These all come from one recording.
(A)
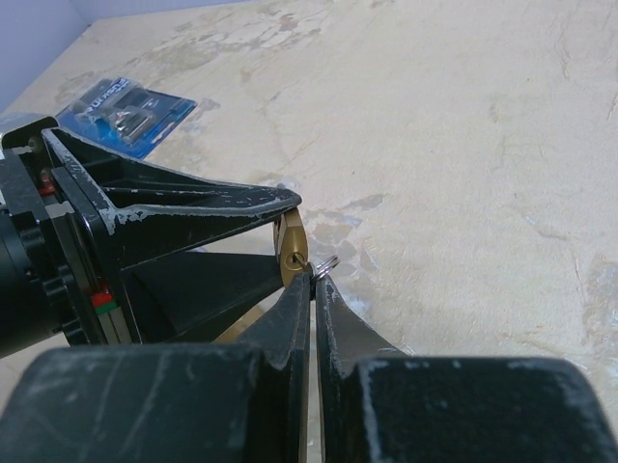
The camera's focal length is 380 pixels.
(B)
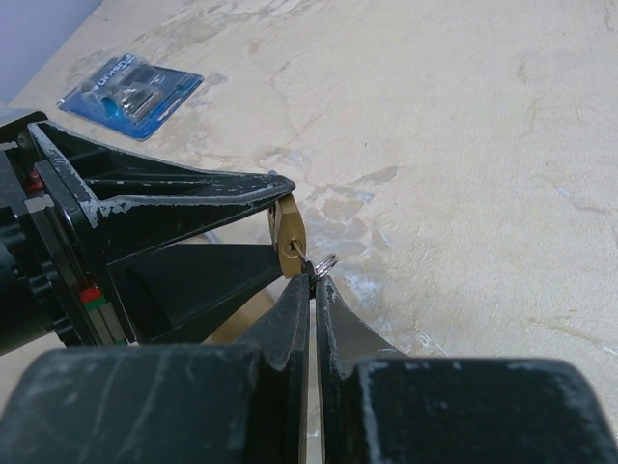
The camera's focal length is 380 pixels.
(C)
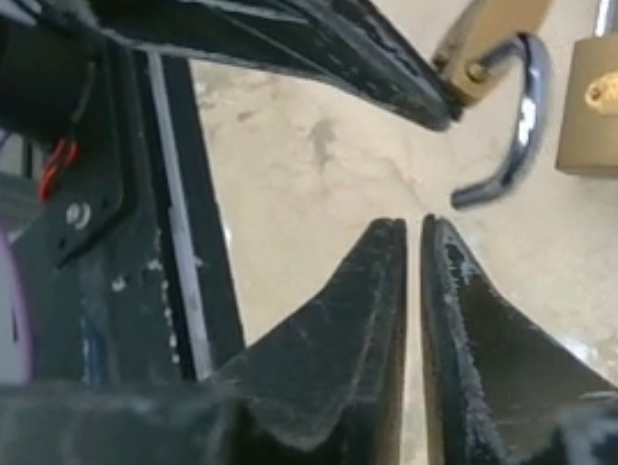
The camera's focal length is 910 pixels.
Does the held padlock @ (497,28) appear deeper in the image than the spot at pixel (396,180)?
No
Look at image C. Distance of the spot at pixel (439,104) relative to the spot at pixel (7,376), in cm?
They're about 41.5 cm apart.
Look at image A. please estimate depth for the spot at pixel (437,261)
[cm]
I'd estimate 26.4 cm.
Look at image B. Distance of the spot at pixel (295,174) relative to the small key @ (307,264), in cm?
Straight line: 15.1 cm.
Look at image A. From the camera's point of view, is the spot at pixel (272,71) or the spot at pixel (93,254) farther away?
The spot at pixel (272,71) is further.
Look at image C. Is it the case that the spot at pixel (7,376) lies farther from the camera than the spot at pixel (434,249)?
Yes
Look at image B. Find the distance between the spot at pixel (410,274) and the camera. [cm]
Its depth is about 23.5 cm.
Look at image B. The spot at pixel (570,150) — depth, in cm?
Around 24.9 cm.
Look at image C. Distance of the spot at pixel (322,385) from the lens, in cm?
About 8.2 cm.
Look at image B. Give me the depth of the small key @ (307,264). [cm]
That's 17.1 cm.
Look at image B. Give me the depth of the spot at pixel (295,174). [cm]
It's about 30.7 cm away.
